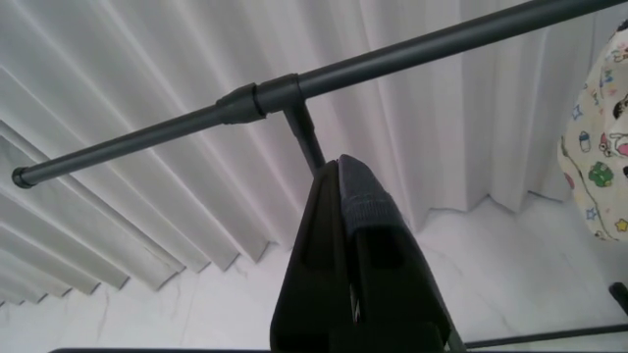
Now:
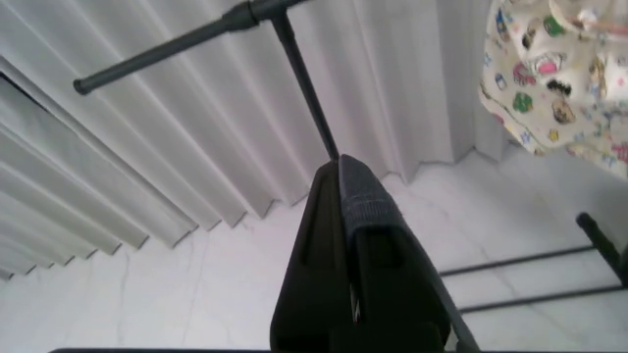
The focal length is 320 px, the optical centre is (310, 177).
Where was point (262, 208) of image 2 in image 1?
[257, 251]
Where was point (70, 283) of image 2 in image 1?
[40, 326]
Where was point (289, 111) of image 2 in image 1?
[291, 154]
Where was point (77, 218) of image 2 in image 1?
[52, 255]
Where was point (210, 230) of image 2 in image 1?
[199, 272]
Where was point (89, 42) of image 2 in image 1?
[67, 78]
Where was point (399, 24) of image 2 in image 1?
[417, 68]
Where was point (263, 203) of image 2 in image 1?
[258, 246]
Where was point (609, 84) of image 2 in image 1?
out of view
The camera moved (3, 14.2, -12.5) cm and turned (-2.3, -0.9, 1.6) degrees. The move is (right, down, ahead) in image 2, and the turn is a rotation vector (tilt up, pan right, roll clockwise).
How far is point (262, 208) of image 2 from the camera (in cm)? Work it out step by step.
Same point in image 1: (257, 251)
Lens distortion: small
Corrected for the turn = (257, 251) rotated by (2.3, 0.9, -1.6) degrees = (264, 239)
Disparity in y = 239 - 208 = 31 px
Pixels from centre = 239 - 177 = 62 px
Depth = (focal length * move down - pixels from centre * move ahead) / disparity = (320 * 14.2 - 62 * (-12.5)) / 31 = (4544 - (-775)) / 31 = 5319 / 31 = 171.6 cm
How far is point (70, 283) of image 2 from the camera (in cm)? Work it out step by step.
Same point in image 1: (40, 326)
Lens distortion: small
Corrected for the turn = (40, 326) rotated by (2.3, 0.9, -1.6) degrees = (57, 316)
Disparity in y = 316 - 283 = 33 px
Pixels from centre = 316 - 177 = 139 px
Depth = (focal length * move down - pixels from centre * move ahead) / disparity = (320 * 14.2 - 139 * (-12.5)) / 33 = (4544 - (-1737.5)) / 33 = 6281.5 / 33 = 190.3 cm
